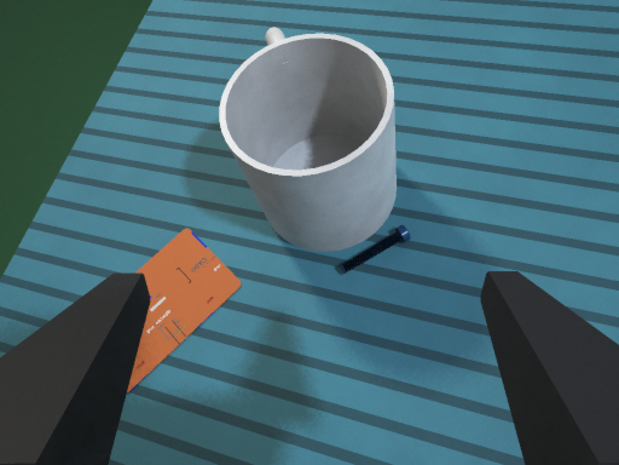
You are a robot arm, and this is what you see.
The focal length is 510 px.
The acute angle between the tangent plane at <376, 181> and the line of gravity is 0°.
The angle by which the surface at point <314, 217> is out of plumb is 0°.
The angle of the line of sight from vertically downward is 27°.
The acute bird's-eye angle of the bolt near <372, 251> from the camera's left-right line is 29°.
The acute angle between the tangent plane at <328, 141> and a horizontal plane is 1°.
